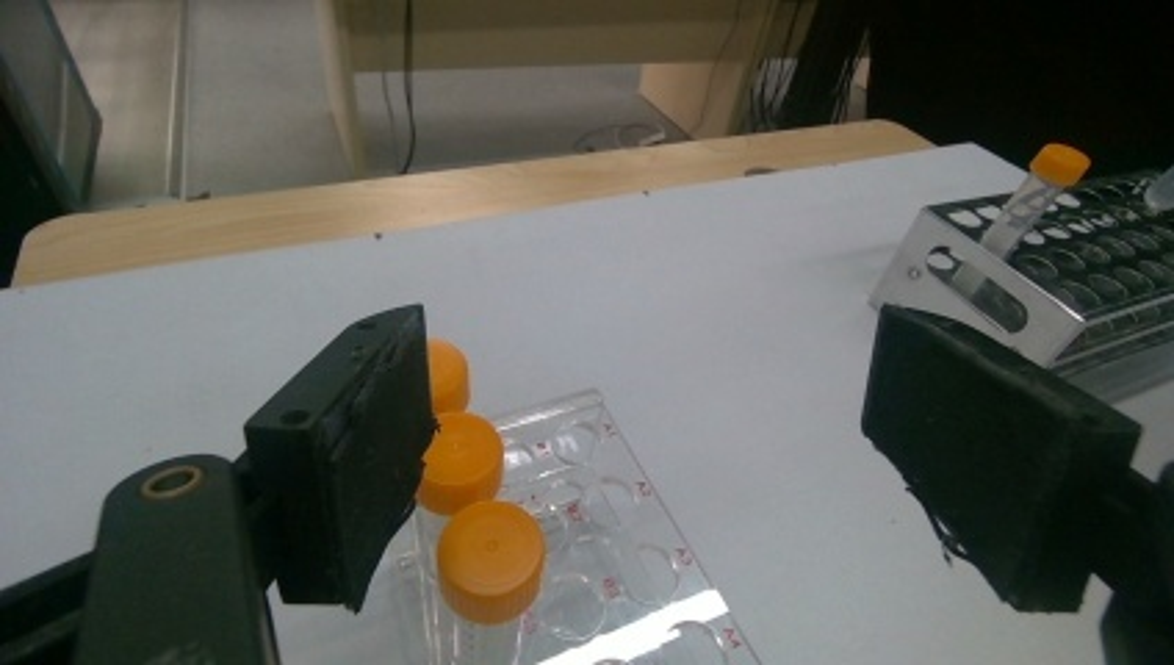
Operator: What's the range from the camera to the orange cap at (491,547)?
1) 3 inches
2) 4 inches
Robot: 2)
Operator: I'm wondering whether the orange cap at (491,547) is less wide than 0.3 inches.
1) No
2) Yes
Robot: 1)
